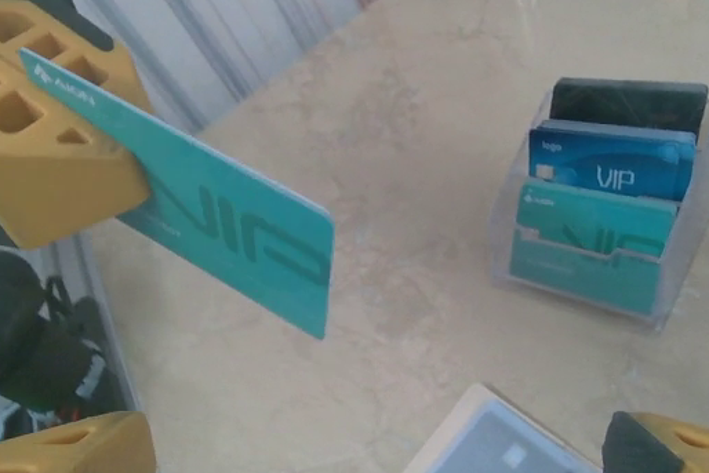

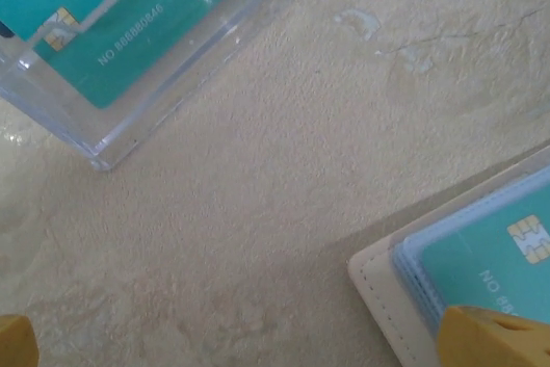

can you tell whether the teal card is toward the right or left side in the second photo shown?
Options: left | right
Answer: right
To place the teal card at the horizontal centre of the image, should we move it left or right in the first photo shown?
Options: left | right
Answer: right
